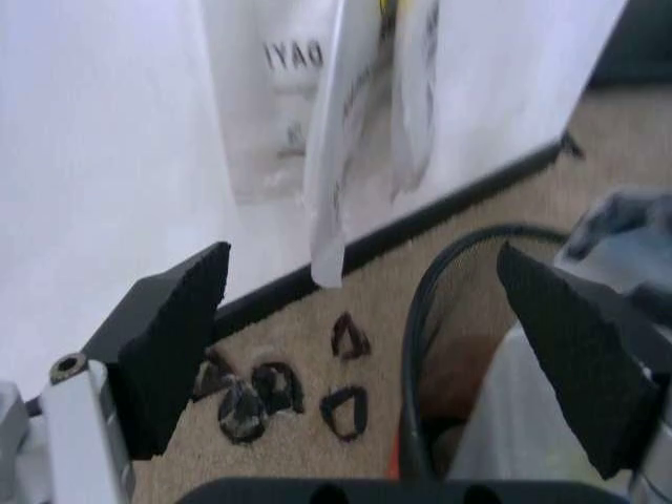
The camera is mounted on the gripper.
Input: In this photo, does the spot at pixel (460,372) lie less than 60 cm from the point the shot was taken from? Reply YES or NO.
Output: YES.
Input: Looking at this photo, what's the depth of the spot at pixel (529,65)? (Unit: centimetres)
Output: 51.6 cm.
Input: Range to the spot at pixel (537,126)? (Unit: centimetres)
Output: 63.0 cm.
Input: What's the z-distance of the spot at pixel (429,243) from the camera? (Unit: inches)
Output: 24.4 in.
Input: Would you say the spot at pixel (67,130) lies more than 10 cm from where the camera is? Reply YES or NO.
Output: YES.
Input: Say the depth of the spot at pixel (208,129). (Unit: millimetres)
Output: 324 mm.
